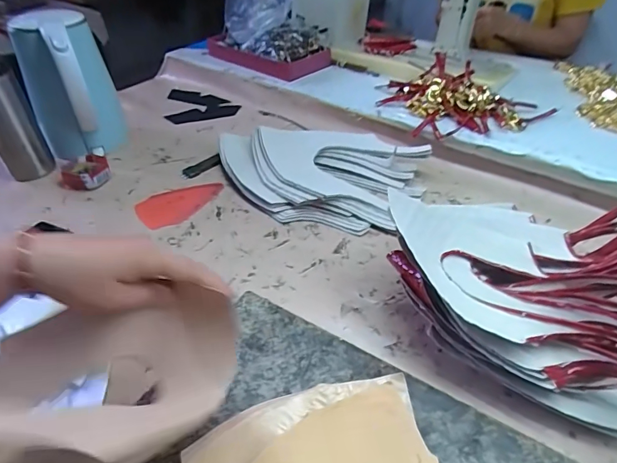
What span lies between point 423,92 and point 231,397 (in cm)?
62.6

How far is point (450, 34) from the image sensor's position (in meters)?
0.903

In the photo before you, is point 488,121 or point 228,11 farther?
point 228,11

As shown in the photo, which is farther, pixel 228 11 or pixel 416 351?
pixel 228 11

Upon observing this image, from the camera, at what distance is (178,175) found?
2.552ft

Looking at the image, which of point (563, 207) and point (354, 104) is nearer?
point (563, 207)

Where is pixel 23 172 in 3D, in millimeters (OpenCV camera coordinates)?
(-542, -111, 801)

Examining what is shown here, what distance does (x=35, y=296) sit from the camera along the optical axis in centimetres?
31.9

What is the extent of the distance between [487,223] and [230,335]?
346 mm

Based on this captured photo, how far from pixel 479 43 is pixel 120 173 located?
0.899m

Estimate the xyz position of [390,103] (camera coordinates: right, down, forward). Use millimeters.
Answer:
(158, -245, 809)

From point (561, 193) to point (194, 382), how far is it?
61.5 cm

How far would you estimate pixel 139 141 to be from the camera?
0.900m

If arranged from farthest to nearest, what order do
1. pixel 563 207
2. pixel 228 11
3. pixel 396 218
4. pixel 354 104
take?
pixel 228 11 → pixel 354 104 → pixel 563 207 → pixel 396 218

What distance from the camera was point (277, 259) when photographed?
587mm

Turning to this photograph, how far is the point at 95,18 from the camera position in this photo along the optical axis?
2418mm

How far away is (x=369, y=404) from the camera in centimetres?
38.2

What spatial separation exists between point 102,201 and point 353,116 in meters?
0.486

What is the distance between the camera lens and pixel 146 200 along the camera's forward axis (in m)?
0.699

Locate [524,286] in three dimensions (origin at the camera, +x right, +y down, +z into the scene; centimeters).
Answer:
(23.7, 6.1, 46.3)

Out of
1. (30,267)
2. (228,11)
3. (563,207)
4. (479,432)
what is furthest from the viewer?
(228,11)

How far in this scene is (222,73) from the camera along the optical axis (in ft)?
3.527

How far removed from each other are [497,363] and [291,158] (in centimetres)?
47.0
